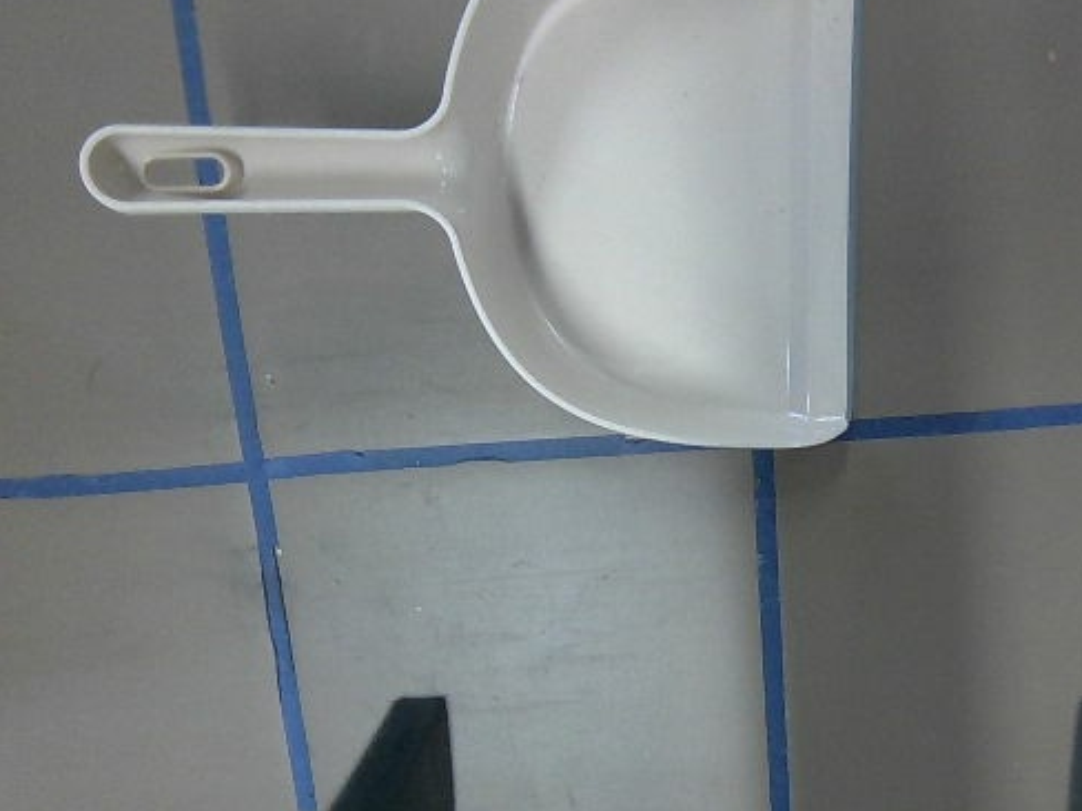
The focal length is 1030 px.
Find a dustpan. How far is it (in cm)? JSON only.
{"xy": [633, 154], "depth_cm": 46.3}
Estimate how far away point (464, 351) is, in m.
0.474
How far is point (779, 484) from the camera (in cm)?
48.2
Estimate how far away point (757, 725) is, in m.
0.496
